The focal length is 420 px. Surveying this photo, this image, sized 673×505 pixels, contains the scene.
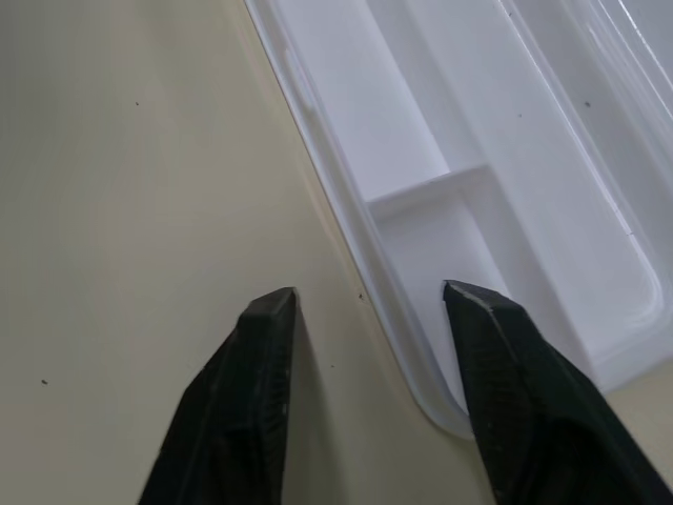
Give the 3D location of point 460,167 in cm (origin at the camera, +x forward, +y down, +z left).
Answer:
(11.9, -2.4, -3.7)

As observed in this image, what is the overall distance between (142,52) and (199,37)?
17mm

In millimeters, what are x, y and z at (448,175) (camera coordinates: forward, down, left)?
(118, -22, -33)

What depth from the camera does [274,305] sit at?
0.091 m

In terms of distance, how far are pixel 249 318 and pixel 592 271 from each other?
0.097m

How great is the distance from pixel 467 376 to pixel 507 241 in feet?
0.154

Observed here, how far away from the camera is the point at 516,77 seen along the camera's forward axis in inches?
4.99

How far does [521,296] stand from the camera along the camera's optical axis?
0.371 ft

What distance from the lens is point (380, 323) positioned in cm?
10.5

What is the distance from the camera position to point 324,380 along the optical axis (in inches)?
3.92

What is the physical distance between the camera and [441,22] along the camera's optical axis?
5.12 inches

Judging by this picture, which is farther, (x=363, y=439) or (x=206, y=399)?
(x=363, y=439)

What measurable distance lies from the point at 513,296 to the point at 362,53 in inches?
3.31

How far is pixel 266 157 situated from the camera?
0.377 ft

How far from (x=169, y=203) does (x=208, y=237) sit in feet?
0.046

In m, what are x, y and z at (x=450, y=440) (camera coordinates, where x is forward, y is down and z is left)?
(0.099, 0.045, -0.029)

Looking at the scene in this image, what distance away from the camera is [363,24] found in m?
0.128

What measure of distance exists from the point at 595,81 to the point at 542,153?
0.104ft

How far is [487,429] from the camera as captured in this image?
7.5 cm

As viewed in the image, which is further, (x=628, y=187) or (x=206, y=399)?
(x=628, y=187)
